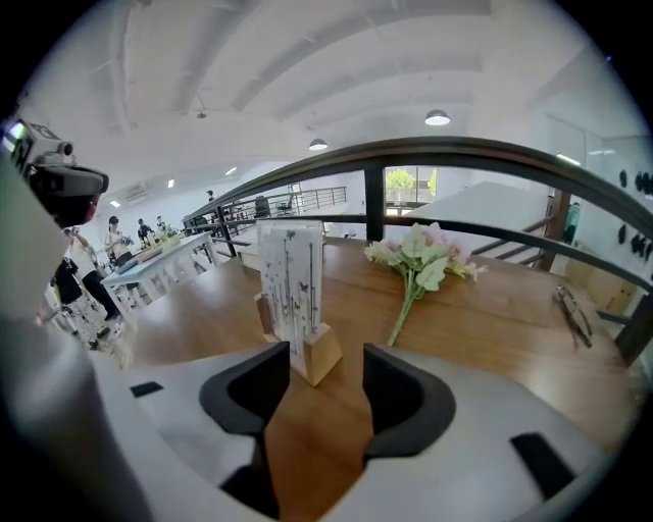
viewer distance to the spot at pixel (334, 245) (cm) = 45.6
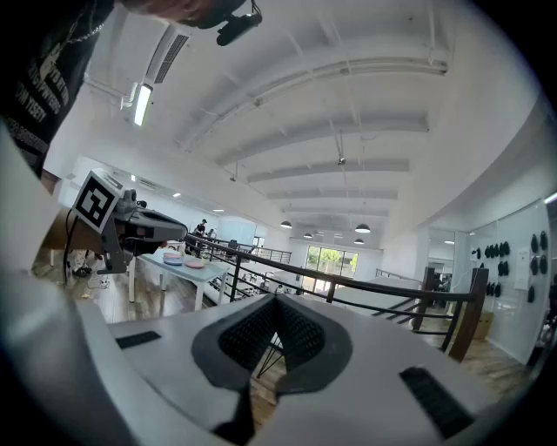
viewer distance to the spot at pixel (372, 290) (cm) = 100.6
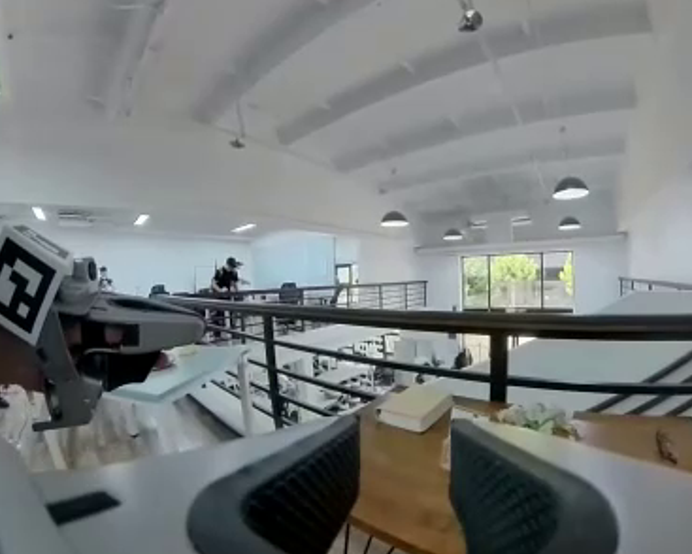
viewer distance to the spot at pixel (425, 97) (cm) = 353.0
